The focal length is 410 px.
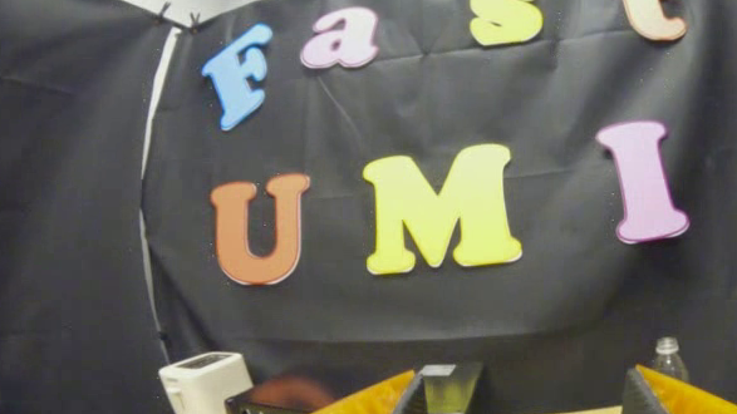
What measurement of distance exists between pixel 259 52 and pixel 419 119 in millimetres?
605

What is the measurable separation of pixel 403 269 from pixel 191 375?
550 mm

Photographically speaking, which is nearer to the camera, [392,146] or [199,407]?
[199,407]

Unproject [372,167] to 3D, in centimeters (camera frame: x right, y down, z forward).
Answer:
(0.7, -10.6, 96.5)

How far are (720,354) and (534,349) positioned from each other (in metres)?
0.432

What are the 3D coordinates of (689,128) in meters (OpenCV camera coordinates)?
(0.667, -0.206, 0.643)

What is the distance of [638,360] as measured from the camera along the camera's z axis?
65.6cm

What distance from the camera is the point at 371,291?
92.3 cm

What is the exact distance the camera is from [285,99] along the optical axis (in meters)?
1.081

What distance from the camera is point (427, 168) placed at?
35.93 inches

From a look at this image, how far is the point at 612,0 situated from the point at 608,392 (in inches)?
42.95

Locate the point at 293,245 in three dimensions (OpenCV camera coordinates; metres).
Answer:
(-0.192, 0.104, 0.999)

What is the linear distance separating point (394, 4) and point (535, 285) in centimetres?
90.0

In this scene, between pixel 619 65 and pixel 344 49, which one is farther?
pixel 344 49

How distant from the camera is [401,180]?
93.6 cm

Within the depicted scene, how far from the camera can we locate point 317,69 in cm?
105.4

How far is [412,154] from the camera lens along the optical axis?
3.055 feet

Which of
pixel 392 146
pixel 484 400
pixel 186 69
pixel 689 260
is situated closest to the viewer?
pixel 484 400

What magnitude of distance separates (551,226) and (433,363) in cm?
43.9

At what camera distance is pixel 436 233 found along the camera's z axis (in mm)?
888

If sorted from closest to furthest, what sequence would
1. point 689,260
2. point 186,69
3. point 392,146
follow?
point 689,260, point 392,146, point 186,69

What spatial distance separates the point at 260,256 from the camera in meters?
1.017

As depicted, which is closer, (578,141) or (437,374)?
(437,374)
